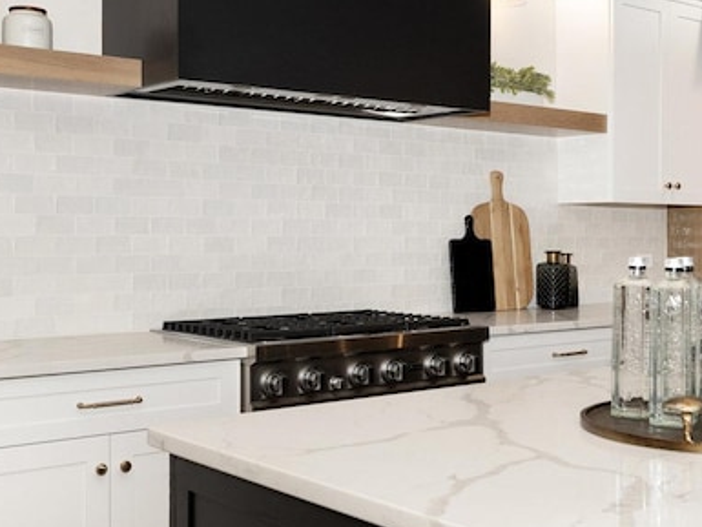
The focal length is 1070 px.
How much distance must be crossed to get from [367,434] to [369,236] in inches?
107

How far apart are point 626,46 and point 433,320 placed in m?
1.84

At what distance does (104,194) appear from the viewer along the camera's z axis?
3.71 metres

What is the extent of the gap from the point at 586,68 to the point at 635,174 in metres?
0.55

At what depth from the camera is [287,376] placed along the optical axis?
11.0ft

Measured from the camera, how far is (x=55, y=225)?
3.62 metres

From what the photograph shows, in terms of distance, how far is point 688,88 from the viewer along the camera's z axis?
5.18m

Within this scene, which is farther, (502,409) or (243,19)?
(243,19)

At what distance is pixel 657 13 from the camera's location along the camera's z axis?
5.00 metres

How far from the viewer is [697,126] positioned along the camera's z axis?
523 cm

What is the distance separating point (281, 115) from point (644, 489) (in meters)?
2.98

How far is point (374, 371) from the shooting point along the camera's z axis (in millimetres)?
3525

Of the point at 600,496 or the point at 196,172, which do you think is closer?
the point at 600,496

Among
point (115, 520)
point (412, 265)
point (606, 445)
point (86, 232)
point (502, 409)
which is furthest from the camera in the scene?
point (412, 265)

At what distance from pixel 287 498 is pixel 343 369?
1872 mm

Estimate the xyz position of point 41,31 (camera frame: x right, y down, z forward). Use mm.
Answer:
(-945, -710, 3340)

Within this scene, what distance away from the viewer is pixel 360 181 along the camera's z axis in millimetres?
4402

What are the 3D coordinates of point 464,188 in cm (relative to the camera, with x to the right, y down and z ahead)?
(51, -33, 475)

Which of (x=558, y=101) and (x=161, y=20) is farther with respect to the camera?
(x=558, y=101)

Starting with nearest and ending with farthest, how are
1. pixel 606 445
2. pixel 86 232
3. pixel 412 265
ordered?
pixel 606 445, pixel 86 232, pixel 412 265

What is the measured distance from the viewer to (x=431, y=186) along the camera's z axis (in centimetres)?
463

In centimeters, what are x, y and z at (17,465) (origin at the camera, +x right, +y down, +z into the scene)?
(-87, 53, 291)

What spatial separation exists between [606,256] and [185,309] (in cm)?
239
